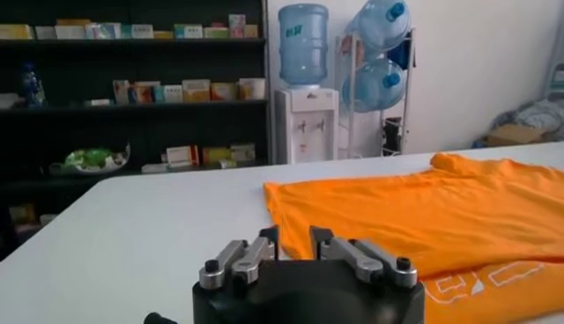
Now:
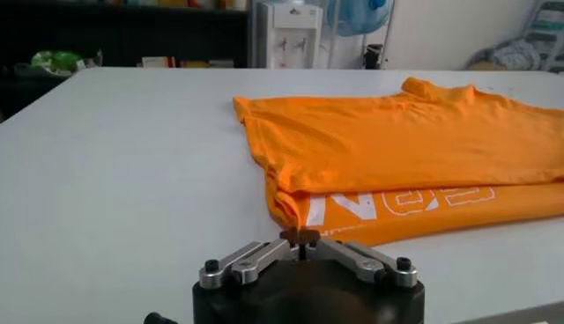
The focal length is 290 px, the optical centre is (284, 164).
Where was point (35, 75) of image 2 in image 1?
[68, 173]
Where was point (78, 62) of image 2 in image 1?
[107, 159]
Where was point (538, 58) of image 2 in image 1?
out of view
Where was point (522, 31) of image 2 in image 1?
[541, 91]
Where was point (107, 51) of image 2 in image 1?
[135, 144]
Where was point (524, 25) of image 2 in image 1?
[543, 86]
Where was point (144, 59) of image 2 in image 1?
[168, 150]
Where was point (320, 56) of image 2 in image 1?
[340, 134]
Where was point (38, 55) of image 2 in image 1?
[72, 154]
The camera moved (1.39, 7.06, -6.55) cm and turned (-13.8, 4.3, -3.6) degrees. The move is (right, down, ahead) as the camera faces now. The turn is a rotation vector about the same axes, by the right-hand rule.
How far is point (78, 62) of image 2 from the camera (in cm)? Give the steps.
Same point in image 1: (107, 159)
Lens distortion: small
Without the rotation = (107, 159) rotated by (13.8, -4.3, 3.6) degrees = (71, 72)
Disparity in y = 72 − 62 = 10 px
Pixels from centre = 72 − 164 = -92 px
Depth = (focal length × move down − pixels from centre × move ahead) ÷ disparity = (290 × 7.06 − (-92) × (-6.55)) ÷ 10 = (2047.4 − 602.6) ÷ 10 = 1444.8 ÷ 10 = 144.5 cm
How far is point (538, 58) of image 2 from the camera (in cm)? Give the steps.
Same point in image 1: out of view, so can't triangulate
Estimated depth ≈ 209.8 cm
